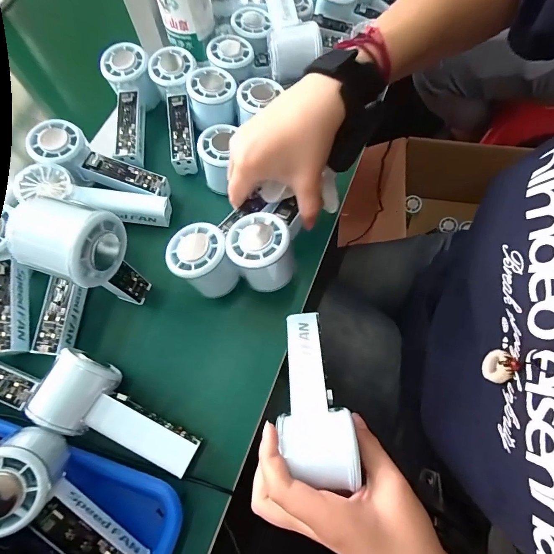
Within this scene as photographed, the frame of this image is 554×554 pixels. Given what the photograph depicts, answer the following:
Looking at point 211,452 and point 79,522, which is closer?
point 79,522

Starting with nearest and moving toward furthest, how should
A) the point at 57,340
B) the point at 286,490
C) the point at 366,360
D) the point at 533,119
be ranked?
the point at 286,490
the point at 57,340
the point at 366,360
the point at 533,119

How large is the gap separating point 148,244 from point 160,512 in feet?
0.884

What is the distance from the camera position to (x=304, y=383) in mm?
290

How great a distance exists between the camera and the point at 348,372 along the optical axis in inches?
16.50

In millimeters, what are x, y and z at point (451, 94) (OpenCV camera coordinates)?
(420, -438, 808)

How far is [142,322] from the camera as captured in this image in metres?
0.362

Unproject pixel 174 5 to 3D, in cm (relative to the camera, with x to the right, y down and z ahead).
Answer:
(-11.6, -30.9, 38.2)

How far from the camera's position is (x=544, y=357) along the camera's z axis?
0.655ft

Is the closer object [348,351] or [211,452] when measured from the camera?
[211,452]

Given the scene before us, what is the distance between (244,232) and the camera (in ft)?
1.007

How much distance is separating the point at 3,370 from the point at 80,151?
238mm

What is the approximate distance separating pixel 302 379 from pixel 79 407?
193 mm

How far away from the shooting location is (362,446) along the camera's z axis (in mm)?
259

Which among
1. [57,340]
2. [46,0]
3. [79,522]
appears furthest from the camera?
[46,0]

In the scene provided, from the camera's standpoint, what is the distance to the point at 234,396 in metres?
0.341

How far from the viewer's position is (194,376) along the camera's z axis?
0.349m

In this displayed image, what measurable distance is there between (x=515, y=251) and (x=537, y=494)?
149 millimetres

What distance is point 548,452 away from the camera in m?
0.189

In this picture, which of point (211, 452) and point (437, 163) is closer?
point (211, 452)

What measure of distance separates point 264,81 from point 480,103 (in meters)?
0.716

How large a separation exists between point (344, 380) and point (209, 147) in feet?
1.039

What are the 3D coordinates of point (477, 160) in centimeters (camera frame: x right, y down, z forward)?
(54.1, -31.6, 90.8)
